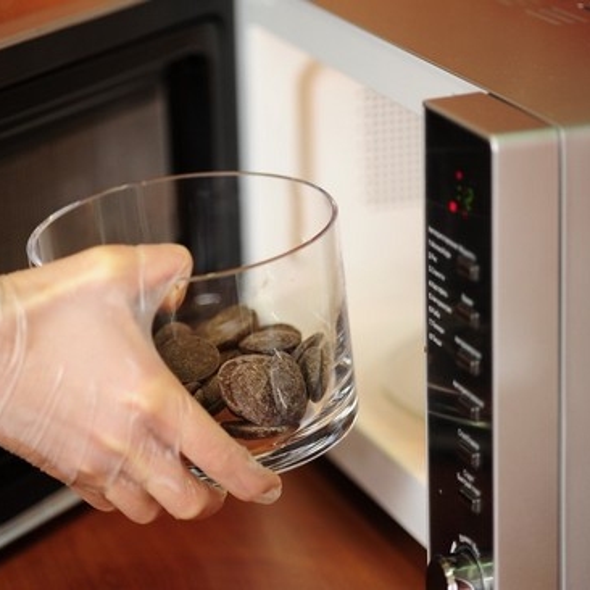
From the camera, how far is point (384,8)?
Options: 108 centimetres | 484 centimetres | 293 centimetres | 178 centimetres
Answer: 108 centimetres
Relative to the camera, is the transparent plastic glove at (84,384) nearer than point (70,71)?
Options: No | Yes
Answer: Yes
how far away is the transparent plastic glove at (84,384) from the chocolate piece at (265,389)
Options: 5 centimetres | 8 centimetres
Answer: 8 centimetres
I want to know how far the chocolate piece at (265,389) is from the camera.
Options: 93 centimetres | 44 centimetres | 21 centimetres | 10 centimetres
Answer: 93 centimetres
